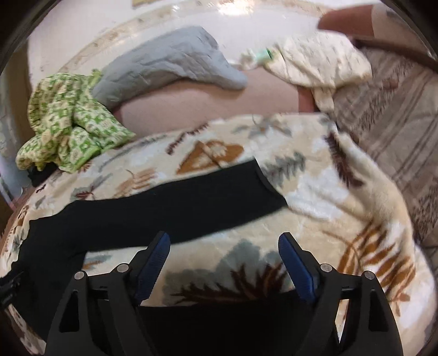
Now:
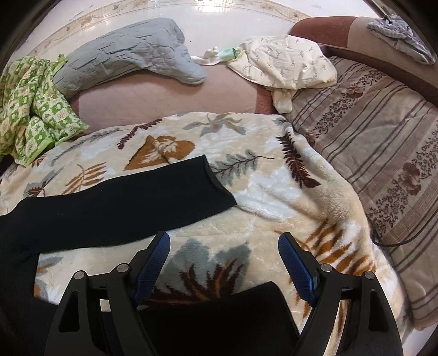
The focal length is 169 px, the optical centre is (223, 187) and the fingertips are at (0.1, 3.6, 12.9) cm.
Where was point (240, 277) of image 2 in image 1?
[288, 276]
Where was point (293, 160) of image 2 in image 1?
[339, 161]
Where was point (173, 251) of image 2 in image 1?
[225, 250]
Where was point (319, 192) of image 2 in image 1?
[365, 192]
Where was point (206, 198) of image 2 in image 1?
[258, 200]
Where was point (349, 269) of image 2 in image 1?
[391, 271]
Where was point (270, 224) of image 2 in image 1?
[319, 224]
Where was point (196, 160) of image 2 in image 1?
[247, 163]
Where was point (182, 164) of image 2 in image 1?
[233, 168]
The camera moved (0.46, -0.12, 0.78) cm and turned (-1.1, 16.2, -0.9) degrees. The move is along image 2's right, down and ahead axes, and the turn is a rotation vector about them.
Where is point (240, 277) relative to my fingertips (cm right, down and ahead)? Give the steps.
Match in image 1: (288, 276)
Lens distortion: too large to triangulate
Estimated depth ≈ 15.1 cm
Right of the camera ≈ 1.7 cm
Down from the camera ≈ 8.9 cm
From the fingertips = (right, down, depth) − fingertips = (1.7, 8.9, 15.1) − (0.1, 3.6, 12.9) = (1.6, 5.3, 2.2) cm
Between the fingers? no
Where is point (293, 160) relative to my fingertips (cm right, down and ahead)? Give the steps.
Match in image 1: (339, 161)
Lens distortion: too large to triangulate
Estimated depth ≈ 29.4 cm
Right of the camera ≈ 13.2 cm
Down from the camera ≈ -5.1 cm
From the fingertips = (right, down, depth) − fingertips = (13.2, -5.1, 29.4) − (0.1, 3.6, 12.9) = (13.1, -8.7, 16.5) cm
Between the fingers? no
